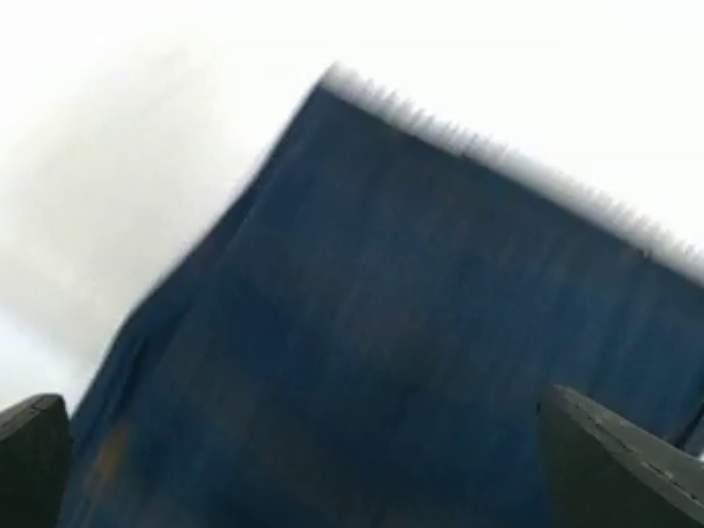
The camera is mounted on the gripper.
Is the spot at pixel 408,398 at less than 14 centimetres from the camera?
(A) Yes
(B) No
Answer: (B)
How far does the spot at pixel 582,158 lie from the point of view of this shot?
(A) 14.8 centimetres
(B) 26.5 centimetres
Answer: (B)
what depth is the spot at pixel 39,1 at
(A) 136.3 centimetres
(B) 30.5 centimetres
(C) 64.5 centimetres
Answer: (B)
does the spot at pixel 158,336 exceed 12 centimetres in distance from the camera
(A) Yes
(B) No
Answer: (A)
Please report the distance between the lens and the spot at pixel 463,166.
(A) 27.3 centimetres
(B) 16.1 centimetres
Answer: (A)
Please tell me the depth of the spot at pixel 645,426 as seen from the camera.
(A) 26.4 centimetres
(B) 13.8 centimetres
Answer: (A)
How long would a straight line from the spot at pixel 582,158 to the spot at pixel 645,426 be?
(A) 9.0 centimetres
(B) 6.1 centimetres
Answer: (A)
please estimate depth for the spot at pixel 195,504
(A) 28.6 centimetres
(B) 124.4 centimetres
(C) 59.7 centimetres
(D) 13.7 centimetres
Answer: (A)
